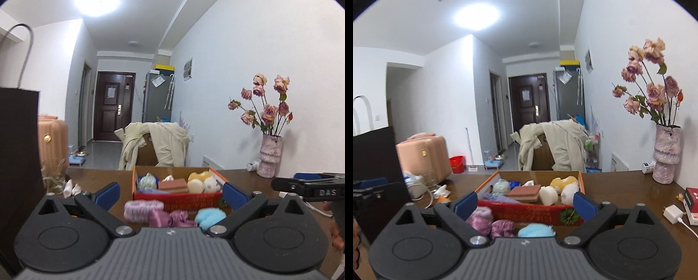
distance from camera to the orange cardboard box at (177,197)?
0.433 meters
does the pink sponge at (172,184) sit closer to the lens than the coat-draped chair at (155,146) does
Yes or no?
yes
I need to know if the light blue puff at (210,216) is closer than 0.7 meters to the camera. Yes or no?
yes
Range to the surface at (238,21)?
1.052 meters
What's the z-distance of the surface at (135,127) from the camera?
1.243 meters
